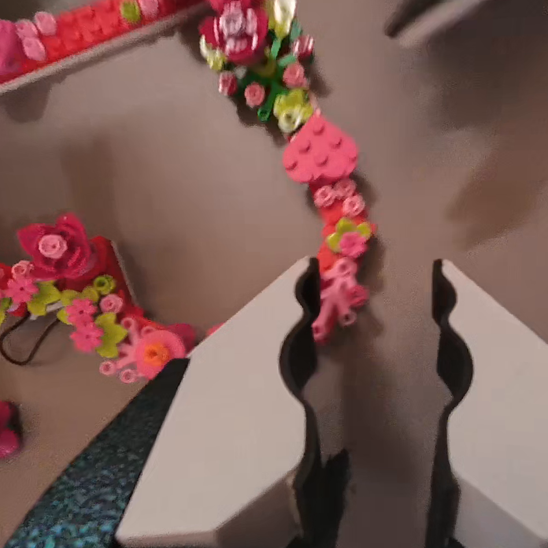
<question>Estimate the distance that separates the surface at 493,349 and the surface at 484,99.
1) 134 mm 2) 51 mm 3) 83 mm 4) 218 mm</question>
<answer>1</answer>
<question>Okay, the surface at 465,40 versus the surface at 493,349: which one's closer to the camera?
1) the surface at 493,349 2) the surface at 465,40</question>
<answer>1</answer>
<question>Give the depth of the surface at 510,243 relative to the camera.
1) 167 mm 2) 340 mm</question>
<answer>1</answer>
